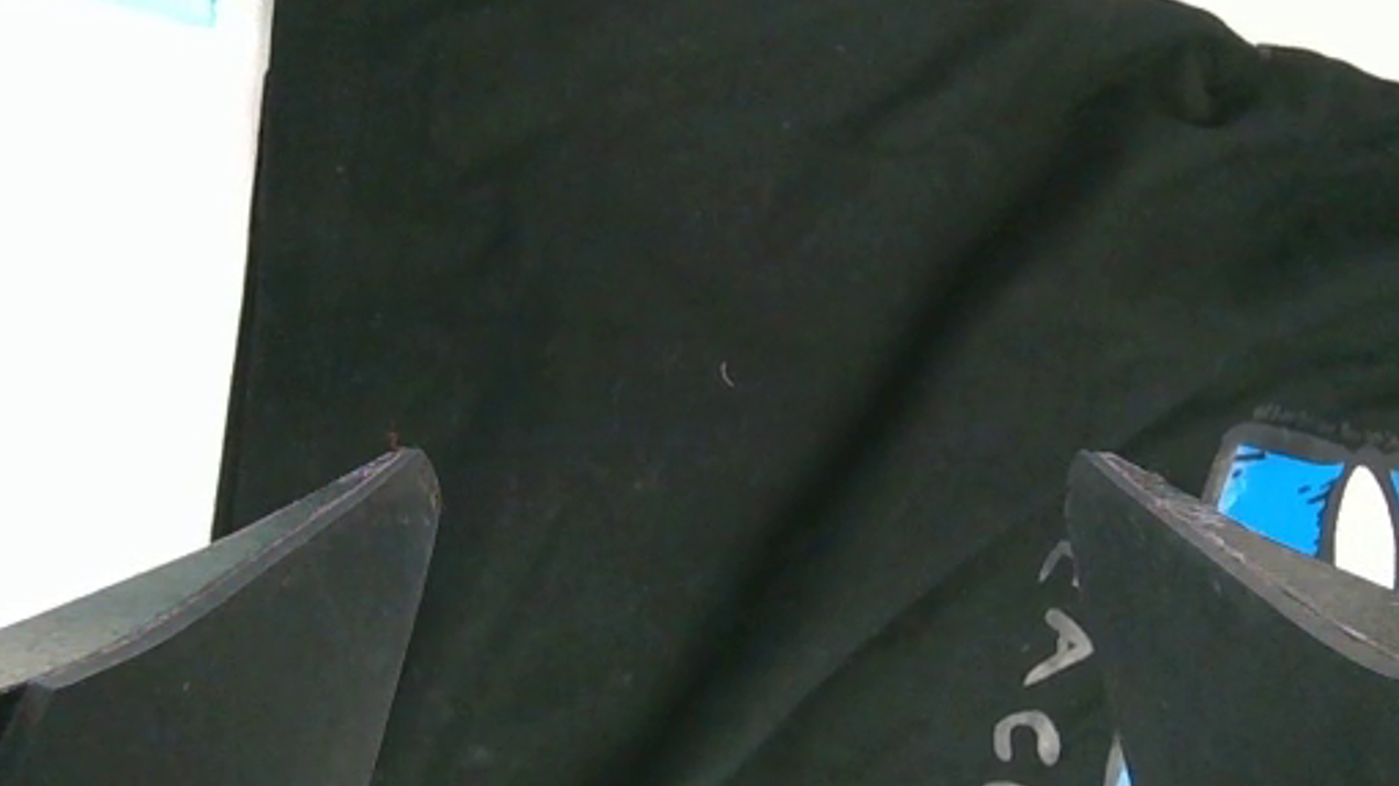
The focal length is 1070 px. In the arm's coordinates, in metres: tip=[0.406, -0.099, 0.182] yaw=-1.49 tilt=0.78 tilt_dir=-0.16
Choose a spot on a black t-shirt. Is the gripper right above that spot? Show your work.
Black t-shirt: pixel (748, 250)
Spot straight below the gripper: (618, 364)
Offset right in the image ≈ 0.037 m
Offset up in the image ≈ 0.032 m
Image right, in the arm's axes = (cos(yaw), sin(yaw)) = (cos(-1.49), sin(-1.49)) = (0.081, -0.997)
Image up, in the arm's axes = (-sin(yaw), cos(yaw)) = (0.997, 0.081)
Move = offset right * image right + offset up * image up = 0.037 * (0.081, -0.997) + 0.032 * (0.997, 0.081) = (0.035, -0.034) m
New position = tip + move = (0.406, -0.099) + (0.035, -0.034) = (0.441, -0.133) m
Distance to move = sqrt(0.035^2 + (-0.034)^2) = 0.049 m
Lined up (within 0.02 m)? 0.049 >= 0.02, so no
